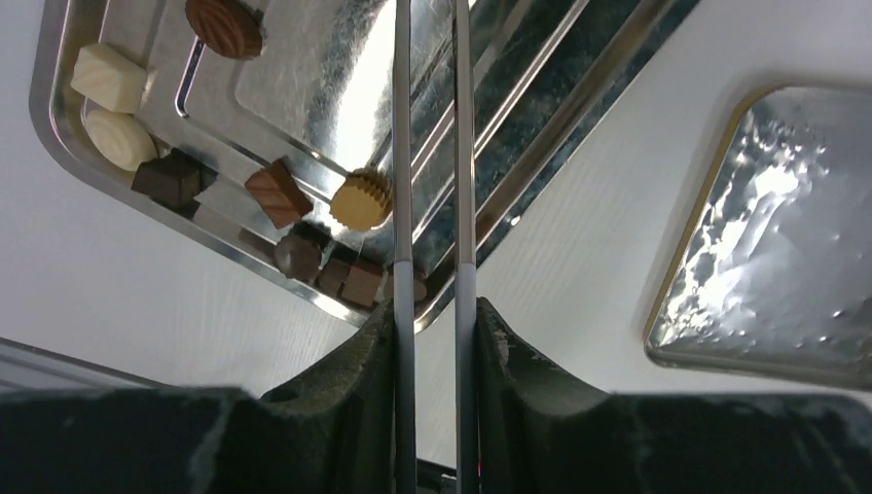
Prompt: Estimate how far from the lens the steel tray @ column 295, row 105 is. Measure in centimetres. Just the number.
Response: 24.1

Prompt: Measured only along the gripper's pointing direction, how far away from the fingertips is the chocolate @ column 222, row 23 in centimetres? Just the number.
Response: 13.5

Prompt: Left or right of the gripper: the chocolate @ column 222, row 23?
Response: left

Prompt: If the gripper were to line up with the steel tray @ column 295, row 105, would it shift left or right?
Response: left

